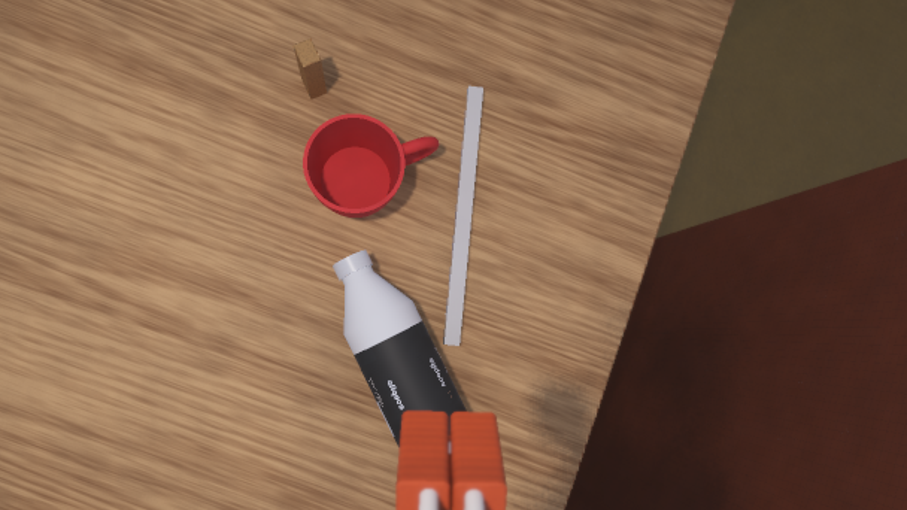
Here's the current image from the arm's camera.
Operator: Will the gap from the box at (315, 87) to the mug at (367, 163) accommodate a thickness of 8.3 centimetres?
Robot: No
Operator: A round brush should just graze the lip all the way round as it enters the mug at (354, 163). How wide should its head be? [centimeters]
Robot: 7.2
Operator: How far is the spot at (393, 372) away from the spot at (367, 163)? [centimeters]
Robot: 18.5
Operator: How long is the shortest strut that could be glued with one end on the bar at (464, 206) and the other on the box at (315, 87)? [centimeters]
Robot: 12.2
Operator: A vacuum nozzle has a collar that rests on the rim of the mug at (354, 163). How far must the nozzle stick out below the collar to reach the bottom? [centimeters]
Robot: 6.0
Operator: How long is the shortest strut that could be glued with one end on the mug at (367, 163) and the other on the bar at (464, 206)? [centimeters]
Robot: 2.9
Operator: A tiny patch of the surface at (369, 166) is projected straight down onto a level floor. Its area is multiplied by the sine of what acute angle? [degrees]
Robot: 90
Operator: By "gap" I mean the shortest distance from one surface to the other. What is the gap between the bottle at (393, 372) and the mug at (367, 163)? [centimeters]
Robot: 2.7
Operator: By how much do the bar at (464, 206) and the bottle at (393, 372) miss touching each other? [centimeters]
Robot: 1.4
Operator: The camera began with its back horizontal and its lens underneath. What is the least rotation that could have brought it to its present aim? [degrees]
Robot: 10
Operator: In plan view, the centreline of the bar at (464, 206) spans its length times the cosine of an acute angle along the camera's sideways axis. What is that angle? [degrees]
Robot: 85
